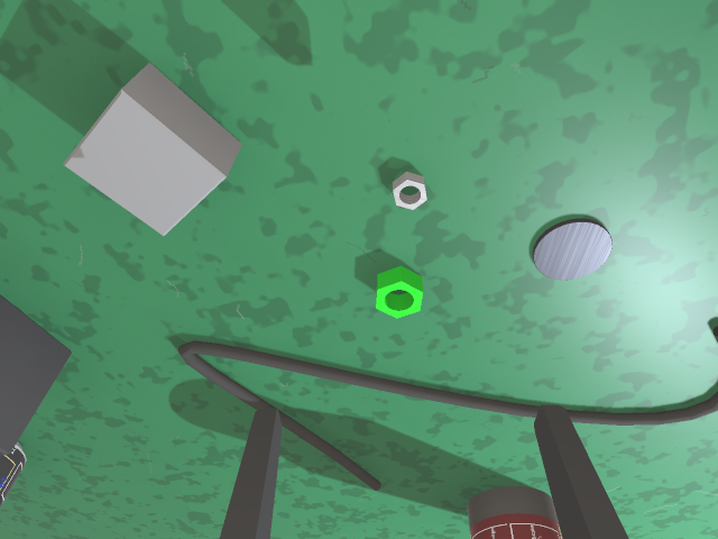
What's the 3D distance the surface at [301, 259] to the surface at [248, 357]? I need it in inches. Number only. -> 2.2
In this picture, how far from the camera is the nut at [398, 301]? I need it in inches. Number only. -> 7.3
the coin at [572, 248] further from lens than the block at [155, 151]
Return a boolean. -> True
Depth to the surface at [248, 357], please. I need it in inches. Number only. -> 8.2
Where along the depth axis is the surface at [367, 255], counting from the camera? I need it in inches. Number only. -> 6.9
